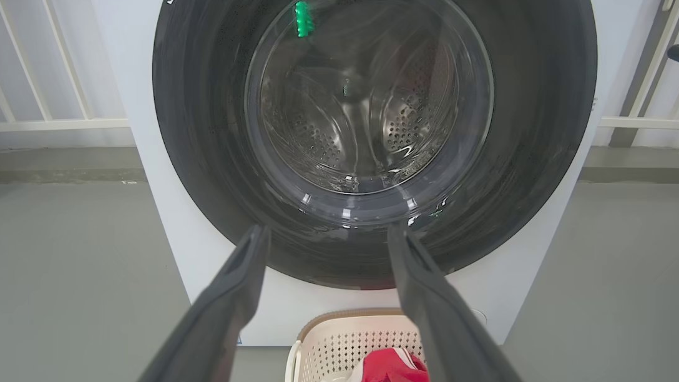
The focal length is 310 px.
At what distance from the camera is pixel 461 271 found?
502mm

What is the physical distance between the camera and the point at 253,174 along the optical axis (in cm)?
41.3

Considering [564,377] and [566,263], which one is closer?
[564,377]

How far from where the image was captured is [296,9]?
13.31 inches

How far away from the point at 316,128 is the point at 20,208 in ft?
4.732

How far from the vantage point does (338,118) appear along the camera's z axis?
0.433 meters

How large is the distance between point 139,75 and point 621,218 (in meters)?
1.451

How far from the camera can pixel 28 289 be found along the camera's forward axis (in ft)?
2.448

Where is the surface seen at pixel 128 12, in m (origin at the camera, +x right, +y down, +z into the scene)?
(-0.232, -0.198, 0.328)

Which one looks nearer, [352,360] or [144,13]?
[144,13]

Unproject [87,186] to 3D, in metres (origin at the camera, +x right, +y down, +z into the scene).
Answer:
(-1.126, -0.020, 1.298)

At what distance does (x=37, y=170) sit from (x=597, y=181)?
2515 millimetres

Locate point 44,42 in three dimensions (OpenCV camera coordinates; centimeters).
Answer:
(-121.0, -61.5, 117.5)

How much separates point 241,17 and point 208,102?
101 mm

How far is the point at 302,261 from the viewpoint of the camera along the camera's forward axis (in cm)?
44.5

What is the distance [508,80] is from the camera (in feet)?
1.127

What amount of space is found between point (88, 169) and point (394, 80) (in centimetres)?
149.3

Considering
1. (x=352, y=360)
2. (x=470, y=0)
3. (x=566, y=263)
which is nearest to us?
(x=470, y=0)

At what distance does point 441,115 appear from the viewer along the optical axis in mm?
416

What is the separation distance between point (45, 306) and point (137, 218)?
407 millimetres

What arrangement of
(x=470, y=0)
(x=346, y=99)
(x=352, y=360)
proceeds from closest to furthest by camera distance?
(x=470, y=0) < (x=346, y=99) < (x=352, y=360)

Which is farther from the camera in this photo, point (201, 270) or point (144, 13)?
point (201, 270)

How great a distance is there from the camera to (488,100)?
1.254 feet
